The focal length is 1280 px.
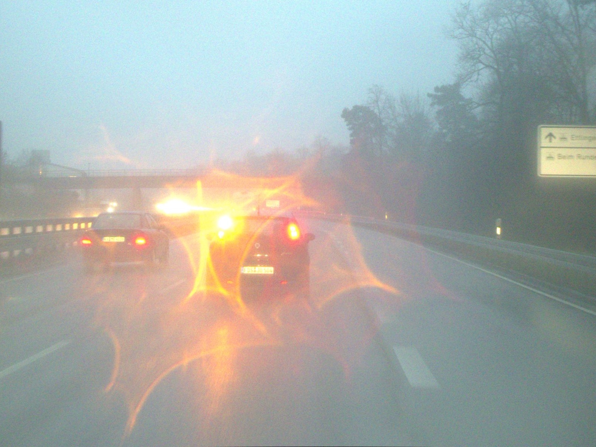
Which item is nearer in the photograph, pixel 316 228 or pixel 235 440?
pixel 235 440

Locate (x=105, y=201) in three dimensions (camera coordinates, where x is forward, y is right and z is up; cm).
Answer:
(2816, -425, 49)

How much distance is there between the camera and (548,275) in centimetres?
4302

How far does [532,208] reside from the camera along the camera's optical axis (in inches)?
1696

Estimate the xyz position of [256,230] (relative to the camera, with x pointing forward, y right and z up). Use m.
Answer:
(19.16, -0.63, -0.10)

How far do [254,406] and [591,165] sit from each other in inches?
1373

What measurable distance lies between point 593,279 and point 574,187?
315cm

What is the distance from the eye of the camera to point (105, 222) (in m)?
28.1

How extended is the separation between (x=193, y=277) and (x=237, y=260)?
696mm

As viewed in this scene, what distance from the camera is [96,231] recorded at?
2813 centimetres

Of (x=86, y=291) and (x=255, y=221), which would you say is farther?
(x=86, y=291)

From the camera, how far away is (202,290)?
1904cm

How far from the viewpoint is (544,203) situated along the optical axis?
4304cm

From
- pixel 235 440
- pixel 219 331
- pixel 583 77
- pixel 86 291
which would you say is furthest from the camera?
pixel 583 77

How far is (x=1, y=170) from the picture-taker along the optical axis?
28946mm

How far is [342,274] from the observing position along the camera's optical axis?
751 inches

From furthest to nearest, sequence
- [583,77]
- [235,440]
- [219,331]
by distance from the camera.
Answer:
[583,77]
[219,331]
[235,440]

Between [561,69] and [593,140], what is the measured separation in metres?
2.62

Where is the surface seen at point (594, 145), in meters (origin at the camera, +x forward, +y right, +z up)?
(42.78, 9.98, 2.62)

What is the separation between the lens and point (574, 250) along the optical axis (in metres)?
42.9

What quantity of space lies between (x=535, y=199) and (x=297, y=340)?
25.4 m

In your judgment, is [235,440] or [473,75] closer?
[235,440]

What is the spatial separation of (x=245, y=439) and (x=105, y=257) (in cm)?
2018
